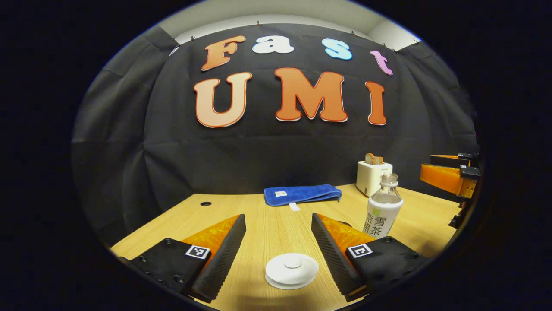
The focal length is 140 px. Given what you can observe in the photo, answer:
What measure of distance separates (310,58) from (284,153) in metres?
0.64

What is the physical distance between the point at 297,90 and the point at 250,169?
0.51 metres

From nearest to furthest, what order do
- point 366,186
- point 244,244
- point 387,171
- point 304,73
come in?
1. point 244,244
2. point 387,171
3. point 366,186
4. point 304,73

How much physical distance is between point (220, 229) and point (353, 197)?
1.945 ft

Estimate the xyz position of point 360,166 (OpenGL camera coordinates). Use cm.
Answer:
(40.4, -4.8, -57.6)

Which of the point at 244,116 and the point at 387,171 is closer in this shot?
the point at 387,171

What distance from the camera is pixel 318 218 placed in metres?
0.13

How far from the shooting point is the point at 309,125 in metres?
0.65

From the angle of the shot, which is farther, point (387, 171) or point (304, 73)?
point (304, 73)

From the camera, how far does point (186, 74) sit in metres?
0.53

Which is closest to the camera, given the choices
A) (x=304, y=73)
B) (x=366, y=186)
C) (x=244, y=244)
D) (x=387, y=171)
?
(x=244, y=244)

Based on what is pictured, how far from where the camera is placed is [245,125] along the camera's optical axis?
2.053 ft

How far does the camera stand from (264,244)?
0.30 metres

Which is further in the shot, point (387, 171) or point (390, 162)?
point (390, 162)

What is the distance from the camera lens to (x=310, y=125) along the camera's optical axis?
65.4cm

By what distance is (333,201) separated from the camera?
52.9 centimetres

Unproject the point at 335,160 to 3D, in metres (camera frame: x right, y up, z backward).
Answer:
(0.312, -0.019, -0.686)

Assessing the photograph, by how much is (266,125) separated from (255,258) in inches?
23.27

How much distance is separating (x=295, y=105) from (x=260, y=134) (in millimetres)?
238

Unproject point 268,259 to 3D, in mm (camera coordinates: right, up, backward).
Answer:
(-18, -261, -230)

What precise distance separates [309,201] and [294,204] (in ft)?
0.22

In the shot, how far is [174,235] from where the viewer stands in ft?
0.86

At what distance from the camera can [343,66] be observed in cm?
58.9
